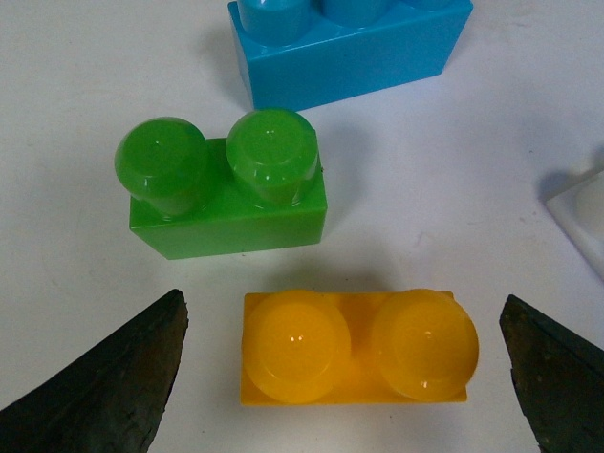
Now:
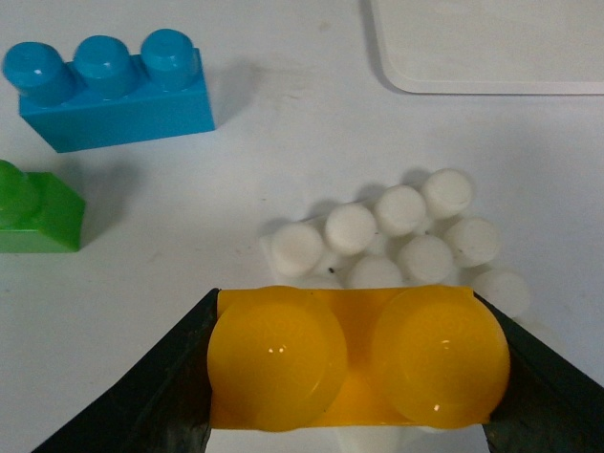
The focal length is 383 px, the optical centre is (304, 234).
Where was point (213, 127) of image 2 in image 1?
[441, 69]
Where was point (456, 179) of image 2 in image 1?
out of view
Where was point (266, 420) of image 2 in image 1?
moved
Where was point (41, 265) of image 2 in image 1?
[282, 263]
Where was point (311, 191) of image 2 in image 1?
[585, 135]
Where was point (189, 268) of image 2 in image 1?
[469, 248]
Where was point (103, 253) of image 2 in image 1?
[355, 240]
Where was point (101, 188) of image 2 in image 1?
[326, 158]
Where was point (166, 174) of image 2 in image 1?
[400, 133]
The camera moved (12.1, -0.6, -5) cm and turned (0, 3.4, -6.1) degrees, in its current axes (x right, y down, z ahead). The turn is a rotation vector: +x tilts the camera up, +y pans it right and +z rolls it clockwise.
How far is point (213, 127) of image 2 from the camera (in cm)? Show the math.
Match in image 1: (441, 69)
Lens distortion: small
Corrected for the turn = (441, 69) rotated by (0, -3.4, 6.1) degrees = (432, 86)
Parallax in x = 432 − 213 = 219 px
Pixels from centre = 432 − 304 = 128 px
Depth = (focal length × move right − pixels from centre × move ahead) ÷ parallax = (383 × 12.1 − 128 × (-5)) ÷ 219 = (4634.3 − (-640)) ÷ 219 = 5274.3 ÷ 219 = 24.1 cm
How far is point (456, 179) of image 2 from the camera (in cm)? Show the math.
Match in image 1: out of view, so can't triangulate
Depth ≈ 21.9 cm
